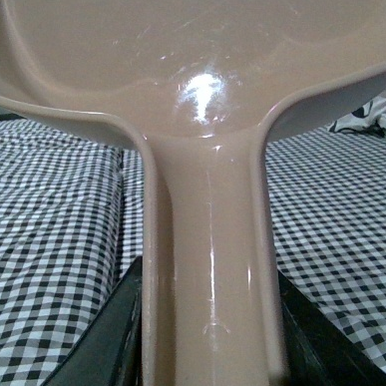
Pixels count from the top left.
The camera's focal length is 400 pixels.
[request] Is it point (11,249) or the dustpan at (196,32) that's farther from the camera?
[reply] point (11,249)
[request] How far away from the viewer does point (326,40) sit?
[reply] 159 millimetres
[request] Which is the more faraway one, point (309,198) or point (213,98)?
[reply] point (309,198)
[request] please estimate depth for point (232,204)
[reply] 95 millimetres
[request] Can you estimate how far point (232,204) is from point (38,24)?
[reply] 145 millimetres
